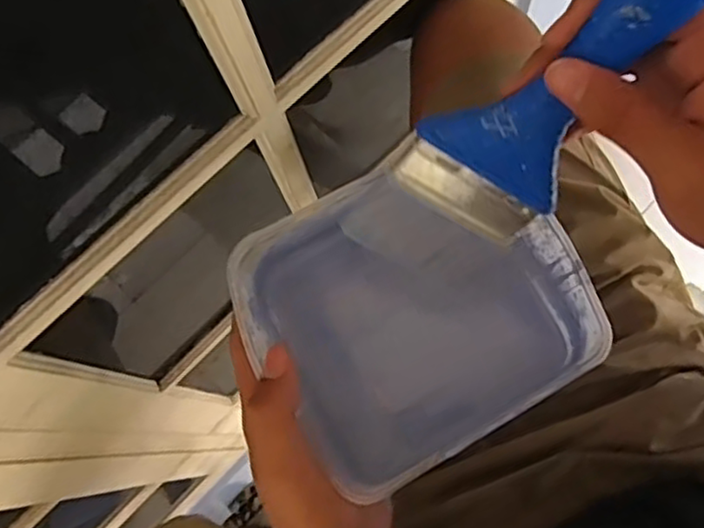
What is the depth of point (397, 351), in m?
0.36
